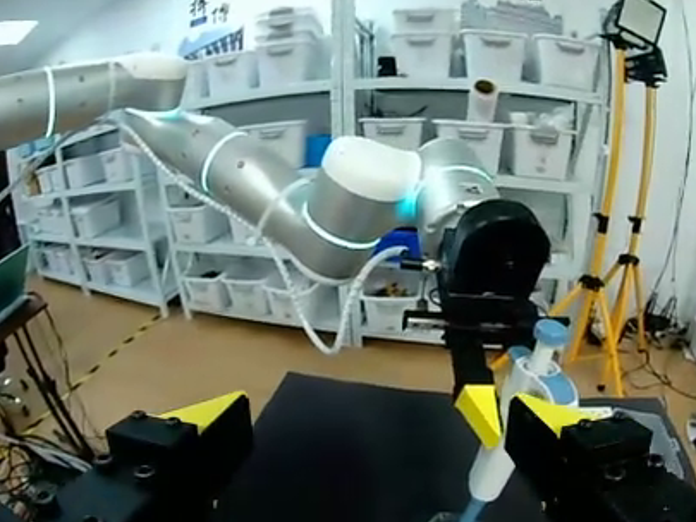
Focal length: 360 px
Of the two, pixel (x=212, y=244) and the blue-and-white pipette at (x=521, y=382), the farther is pixel (x=212, y=244).
The scene depth at pixel (x=220, y=340) is 2.1 meters.
The nearer to the camera, of pixel (x=420, y=500) and pixel (x=652, y=356), is pixel (x=420, y=500).
Measured from the camera, pixel (x=404, y=385) is 1.6 meters away.
The nearer to the camera, of pixel (x=537, y=200) and pixel (x=354, y=163), is pixel (x=354, y=163).
distance from pixel (x=212, y=244) to the blue-and-white pipette at (x=521, y=382) is roughly 2.1 meters
